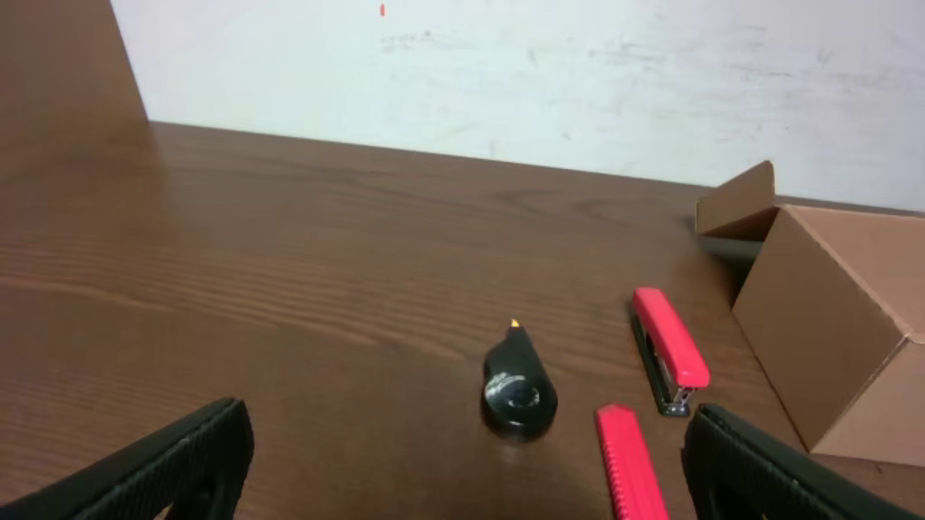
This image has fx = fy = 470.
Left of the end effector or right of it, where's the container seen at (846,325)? right
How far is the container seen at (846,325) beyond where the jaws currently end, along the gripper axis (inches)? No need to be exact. about 6in
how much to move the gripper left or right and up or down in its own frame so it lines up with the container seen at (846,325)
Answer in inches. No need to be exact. right by 8in, then down by 3in
